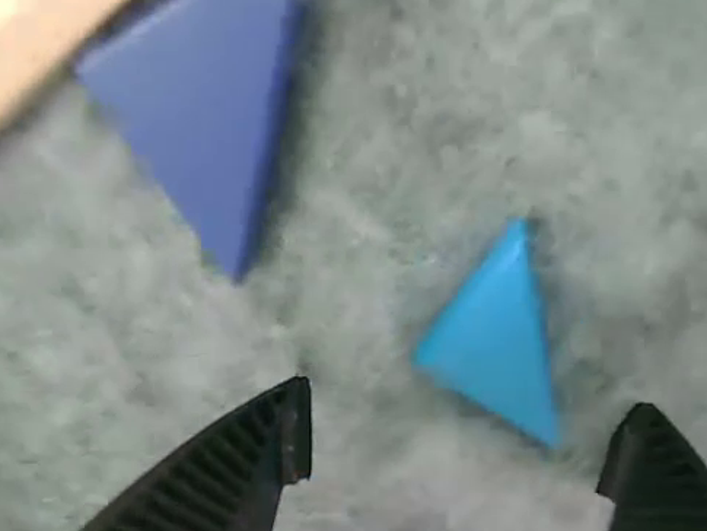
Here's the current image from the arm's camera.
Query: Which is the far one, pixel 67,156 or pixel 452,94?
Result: pixel 67,156
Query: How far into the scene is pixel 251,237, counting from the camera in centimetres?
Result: 12.5 centimeters
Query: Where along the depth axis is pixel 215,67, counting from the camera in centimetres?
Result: 10.8 centimeters
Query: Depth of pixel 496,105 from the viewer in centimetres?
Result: 10.9 centimeters
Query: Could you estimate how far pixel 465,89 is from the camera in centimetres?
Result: 10.8 centimeters
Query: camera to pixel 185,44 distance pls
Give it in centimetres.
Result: 10.7 centimeters
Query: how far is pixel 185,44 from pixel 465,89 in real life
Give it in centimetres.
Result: 4.5 centimeters
